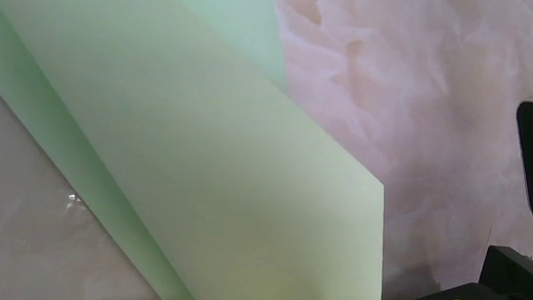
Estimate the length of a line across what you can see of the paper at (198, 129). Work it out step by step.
True size ~ 4.0 cm
Endpoints: (121, 188), (266, 79)
Size in the image = sqrt((266 - 121)**2 + (188 - 79)**2) = 181 px
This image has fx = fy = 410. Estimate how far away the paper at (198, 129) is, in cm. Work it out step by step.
Distance = focal length * true size / size in the image = 410 * 4.0 / 181 = 9.1 cm
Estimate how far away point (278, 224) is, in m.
0.097
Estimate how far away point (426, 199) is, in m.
0.160
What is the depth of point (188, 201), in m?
0.092
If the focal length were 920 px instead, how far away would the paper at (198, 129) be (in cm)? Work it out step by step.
Distance = focal length * true size / size in the image = 920 * 4.0 / 181 = 20.3 cm
